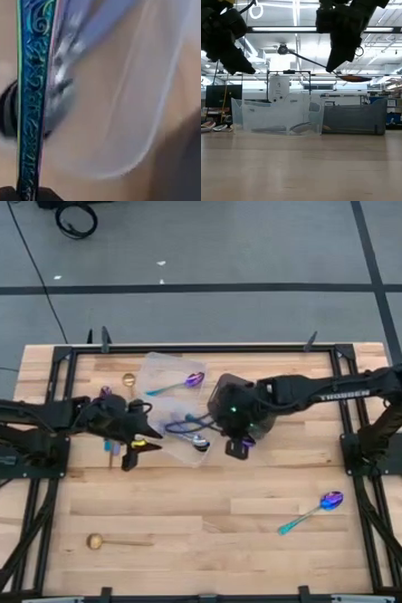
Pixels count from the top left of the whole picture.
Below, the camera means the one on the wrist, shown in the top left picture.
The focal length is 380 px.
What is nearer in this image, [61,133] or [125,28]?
[61,133]

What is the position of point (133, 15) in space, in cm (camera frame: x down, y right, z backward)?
(-5.8, 2.0, -28.0)

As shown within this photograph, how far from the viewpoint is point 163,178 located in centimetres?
25.7

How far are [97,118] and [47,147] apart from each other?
3.8 centimetres

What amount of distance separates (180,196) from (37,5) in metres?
0.20

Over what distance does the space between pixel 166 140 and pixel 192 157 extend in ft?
0.06

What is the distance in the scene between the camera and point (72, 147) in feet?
0.83

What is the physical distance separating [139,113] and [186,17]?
75mm

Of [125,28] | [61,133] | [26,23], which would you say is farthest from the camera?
[125,28]

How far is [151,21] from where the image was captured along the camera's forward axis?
28.1 cm

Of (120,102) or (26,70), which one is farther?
(120,102)

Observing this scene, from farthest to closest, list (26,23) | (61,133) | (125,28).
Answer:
(125,28), (61,133), (26,23)

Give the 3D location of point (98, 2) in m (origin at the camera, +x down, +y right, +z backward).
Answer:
(-0.067, -0.003, -0.276)

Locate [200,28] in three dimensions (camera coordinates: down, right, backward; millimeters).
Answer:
(-48, 64, -286)

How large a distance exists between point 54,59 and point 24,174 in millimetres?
171

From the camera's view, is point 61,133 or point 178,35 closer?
point 61,133

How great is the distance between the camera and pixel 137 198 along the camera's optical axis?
0.825 feet

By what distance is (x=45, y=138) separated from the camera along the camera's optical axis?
0.25 m

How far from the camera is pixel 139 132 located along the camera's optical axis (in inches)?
10.31

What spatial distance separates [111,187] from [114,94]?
6.2 centimetres

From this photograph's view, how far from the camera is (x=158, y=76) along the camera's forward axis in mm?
273

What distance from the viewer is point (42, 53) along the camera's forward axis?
3.42 inches

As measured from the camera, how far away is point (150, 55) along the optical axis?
0.904 feet
